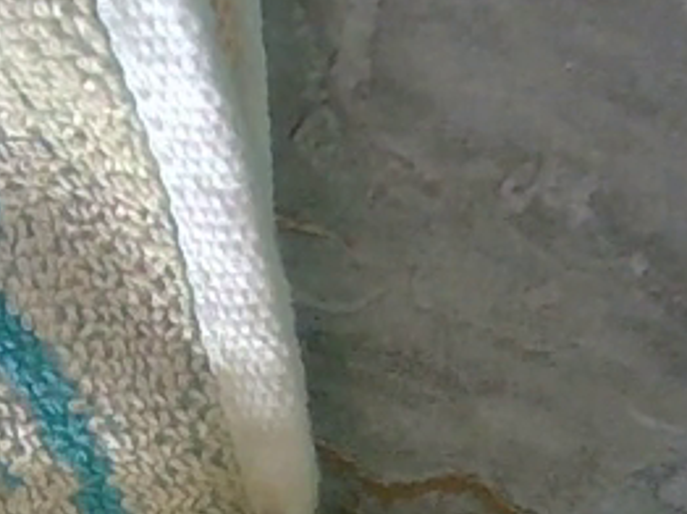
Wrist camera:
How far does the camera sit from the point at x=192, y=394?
Approximately 0.091 meters.
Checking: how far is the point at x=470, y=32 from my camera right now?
Approximately 0.084 meters.
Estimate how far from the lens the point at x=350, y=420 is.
Approximately 0.095 meters.
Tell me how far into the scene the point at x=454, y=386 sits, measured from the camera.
Approximately 0.092 meters.
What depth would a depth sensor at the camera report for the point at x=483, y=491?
Approximately 0.094 meters.
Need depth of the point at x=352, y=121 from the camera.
Approximately 0.087 meters.
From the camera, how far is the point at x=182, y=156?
Approximately 0.083 meters.
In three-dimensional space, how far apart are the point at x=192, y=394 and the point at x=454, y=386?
Approximately 0.023 meters.
